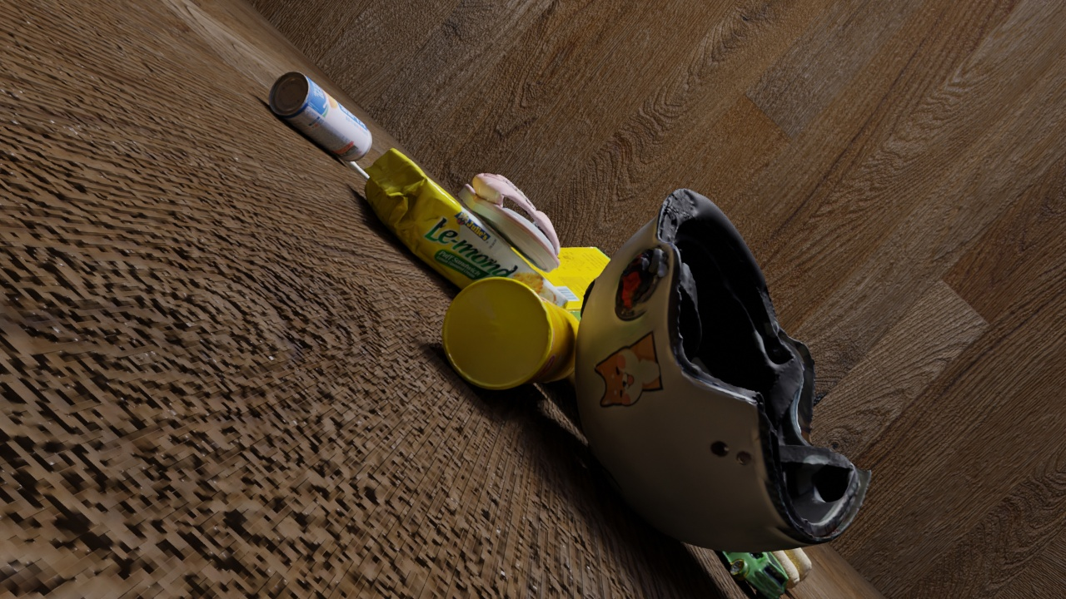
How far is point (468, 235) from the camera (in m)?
0.790
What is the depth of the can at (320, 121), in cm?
89.3
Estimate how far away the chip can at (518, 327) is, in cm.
58.0
